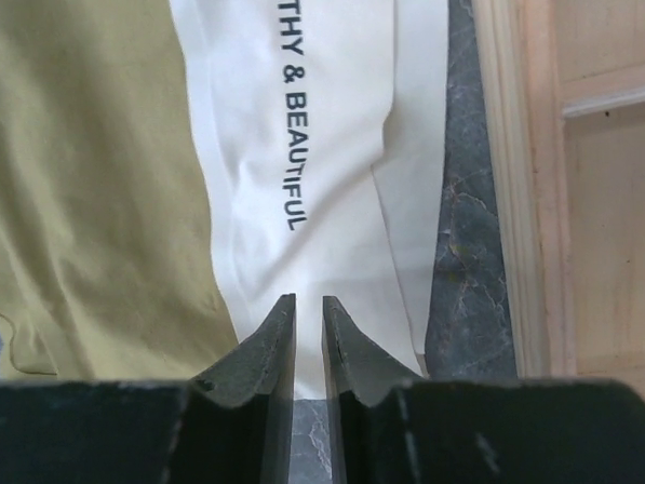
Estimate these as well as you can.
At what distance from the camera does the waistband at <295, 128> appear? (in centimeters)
around 15.1 centimeters
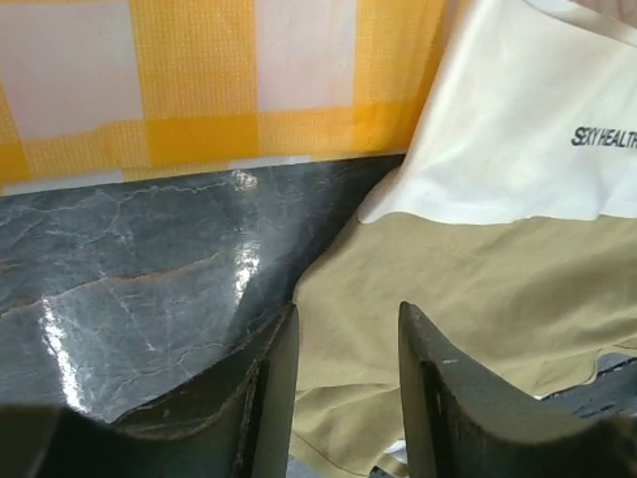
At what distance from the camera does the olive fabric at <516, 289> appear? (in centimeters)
around 24.0 centimeters
